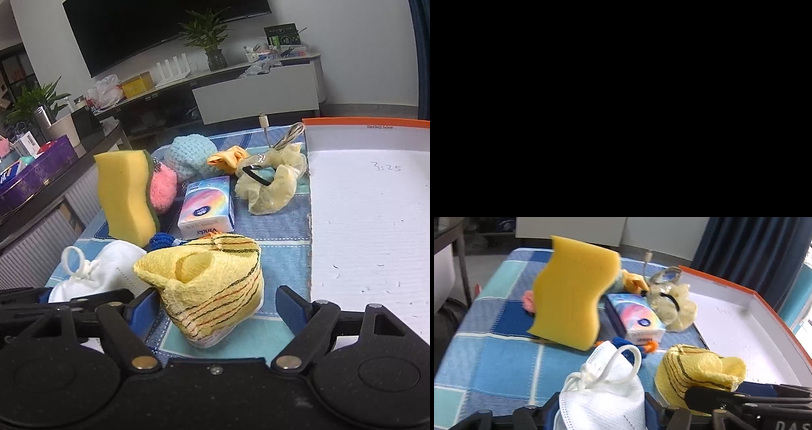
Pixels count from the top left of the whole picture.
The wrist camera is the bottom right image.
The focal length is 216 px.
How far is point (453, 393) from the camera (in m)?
0.144
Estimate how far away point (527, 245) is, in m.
1.259
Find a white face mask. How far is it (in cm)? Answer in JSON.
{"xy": [603, 411], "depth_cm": 11.9}
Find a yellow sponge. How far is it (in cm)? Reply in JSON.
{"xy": [571, 302], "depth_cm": 17.9}
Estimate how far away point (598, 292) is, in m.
0.176
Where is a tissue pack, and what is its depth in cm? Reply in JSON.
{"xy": [638, 322], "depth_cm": 21.9}
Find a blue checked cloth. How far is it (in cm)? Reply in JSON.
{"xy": [494, 348], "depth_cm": 18.7}
